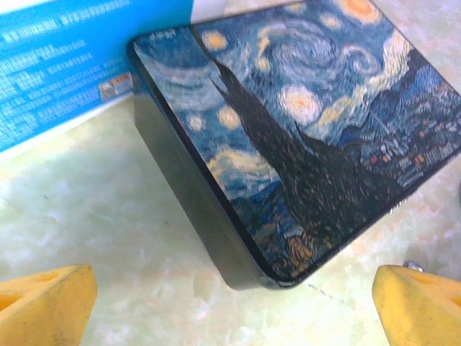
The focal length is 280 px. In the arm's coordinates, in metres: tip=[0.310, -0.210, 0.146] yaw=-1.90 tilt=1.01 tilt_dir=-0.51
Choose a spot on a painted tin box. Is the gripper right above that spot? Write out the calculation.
Painted tin box: pixel (297, 118)
Spot straight below the gripper: (187, 290)
Error right in the picture ≈ 0.053 m
Error up in the picture ≈ 0.101 m
Picture right, in the arm's axes = (cos(yaw), sin(yaw)) = (cos(-1.90), sin(-1.90)) = (-0.323, -0.946)
Picture up, in the arm's axes = (-sin(yaw), cos(yaw)) = (0.946, -0.323)
Move = error right × picture right + error up × picture up = 0.053 × (-0.323, -0.946) + 0.101 × (0.946, -0.323) = (0.078, -0.083) m
Target = tip + move = (0.310, -0.210) + (0.078, -0.083) = (0.388, -0.293) m
Length of the move = √(0.078² + (-0.083)²) = 0.114 m
Lined up (within 0.02 m)? 0.114 ≥ 0.02, so no
